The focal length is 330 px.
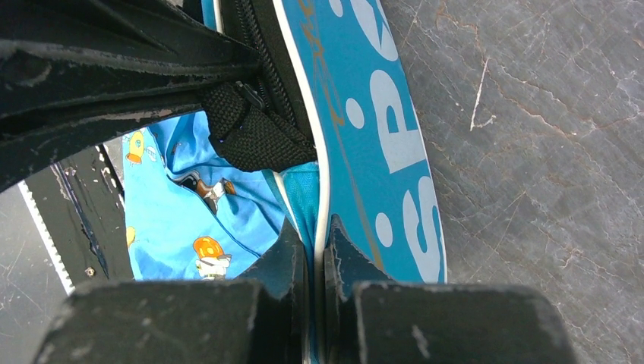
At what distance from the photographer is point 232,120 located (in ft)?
0.358

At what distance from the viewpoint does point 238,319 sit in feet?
0.104

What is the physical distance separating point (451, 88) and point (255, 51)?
0.255 m

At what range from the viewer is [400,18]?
1.030 feet

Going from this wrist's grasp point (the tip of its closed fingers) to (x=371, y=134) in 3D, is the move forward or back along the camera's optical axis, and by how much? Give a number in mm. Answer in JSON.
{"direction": "forward", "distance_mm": 39}

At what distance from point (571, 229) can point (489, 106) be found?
13.4 centimetres

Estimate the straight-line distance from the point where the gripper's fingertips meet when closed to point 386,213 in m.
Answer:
0.051

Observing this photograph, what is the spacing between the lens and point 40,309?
414 millimetres

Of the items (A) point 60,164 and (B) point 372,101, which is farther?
(A) point 60,164

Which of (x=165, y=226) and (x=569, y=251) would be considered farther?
(x=165, y=226)

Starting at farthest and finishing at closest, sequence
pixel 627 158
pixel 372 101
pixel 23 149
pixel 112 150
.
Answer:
pixel 112 150
pixel 627 158
pixel 372 101
pixel 23 149

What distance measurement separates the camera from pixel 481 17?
0.985 feet

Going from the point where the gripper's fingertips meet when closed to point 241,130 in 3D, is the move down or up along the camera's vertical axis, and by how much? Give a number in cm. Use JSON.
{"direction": "up", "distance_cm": 3.4}

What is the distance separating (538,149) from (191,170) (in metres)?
0.331

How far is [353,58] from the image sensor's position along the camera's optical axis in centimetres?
18.8

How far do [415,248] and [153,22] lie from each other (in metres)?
0.186

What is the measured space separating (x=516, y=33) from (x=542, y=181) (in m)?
0.137

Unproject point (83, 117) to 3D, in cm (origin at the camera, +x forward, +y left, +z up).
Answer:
(9.4, 6.8, 1.9)

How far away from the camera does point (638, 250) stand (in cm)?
28.6

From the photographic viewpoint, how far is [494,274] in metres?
0.310

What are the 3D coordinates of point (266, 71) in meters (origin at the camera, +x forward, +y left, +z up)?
(0.104, 0.017, 0.035)

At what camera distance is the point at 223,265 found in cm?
34.7

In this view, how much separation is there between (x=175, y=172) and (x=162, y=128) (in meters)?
0.070

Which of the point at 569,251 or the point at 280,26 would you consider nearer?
the point at 280,26

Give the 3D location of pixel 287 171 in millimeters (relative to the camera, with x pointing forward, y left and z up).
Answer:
(107, 11, 4)

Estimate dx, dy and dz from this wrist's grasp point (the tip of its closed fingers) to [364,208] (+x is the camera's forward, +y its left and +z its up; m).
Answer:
(0.010, -0.023, 0.004)

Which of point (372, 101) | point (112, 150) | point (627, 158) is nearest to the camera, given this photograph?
point (372, 101)
